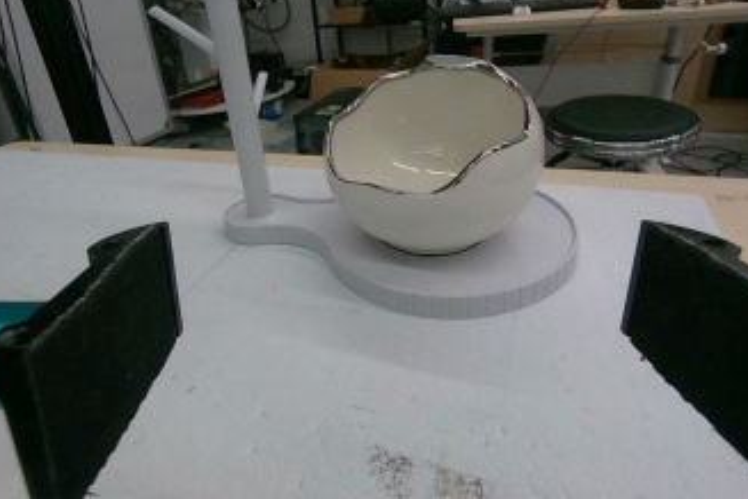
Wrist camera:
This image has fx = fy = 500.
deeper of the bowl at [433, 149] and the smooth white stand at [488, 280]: the bowl
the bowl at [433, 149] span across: 0.126 m
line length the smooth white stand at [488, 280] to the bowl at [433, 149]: 0.102 m
